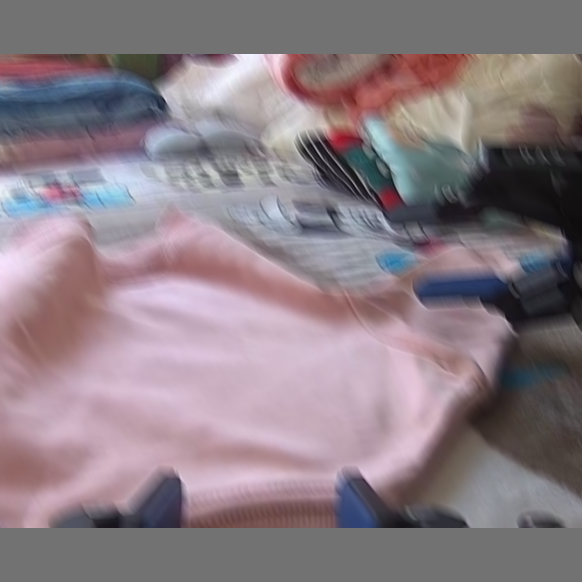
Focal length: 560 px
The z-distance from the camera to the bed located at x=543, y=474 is 22.6 cm.
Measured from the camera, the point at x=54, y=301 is 30.5 cm away.
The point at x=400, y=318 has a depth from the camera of 36.8 cm.
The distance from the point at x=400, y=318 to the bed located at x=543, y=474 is 16.2 cm.
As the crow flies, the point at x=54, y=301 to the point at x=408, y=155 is 49.1 cm.
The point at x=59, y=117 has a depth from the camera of 123.9 cm.
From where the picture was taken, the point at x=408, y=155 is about 66.6 cm away.
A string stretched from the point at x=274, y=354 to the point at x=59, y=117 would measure 117.9 cm.
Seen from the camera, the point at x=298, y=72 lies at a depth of 102.4 cm.
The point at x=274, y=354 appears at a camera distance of 31.1 cm.
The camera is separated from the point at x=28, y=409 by 22.2 cm.
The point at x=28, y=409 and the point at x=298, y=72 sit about 94.3 cm from each other.
